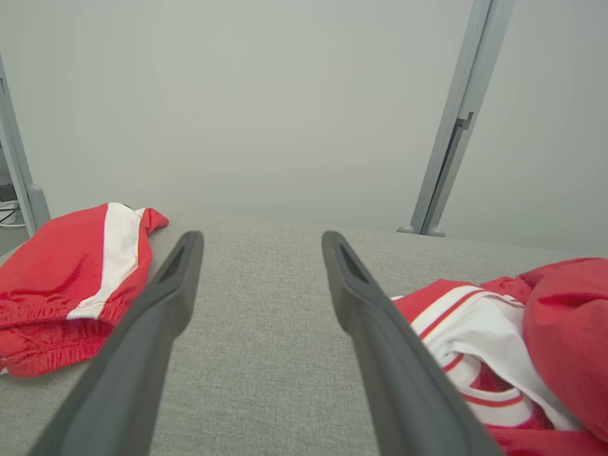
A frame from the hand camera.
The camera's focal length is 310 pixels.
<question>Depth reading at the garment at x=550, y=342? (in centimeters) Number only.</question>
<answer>20.6</answer>
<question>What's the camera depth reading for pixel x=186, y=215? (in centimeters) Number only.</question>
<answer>43.8</answer>
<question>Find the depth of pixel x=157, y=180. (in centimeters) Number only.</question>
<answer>71.2</answer>
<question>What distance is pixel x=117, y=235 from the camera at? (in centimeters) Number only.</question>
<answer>29.3</answer>
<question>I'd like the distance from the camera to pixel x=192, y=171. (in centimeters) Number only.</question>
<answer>69.9</answer>
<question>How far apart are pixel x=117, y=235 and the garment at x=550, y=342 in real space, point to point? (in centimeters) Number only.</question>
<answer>35.8</answer>
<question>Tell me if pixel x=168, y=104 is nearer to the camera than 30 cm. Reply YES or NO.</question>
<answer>NO</answer>
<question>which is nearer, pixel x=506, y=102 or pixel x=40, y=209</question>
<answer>pixel x=506, y=102</answer>
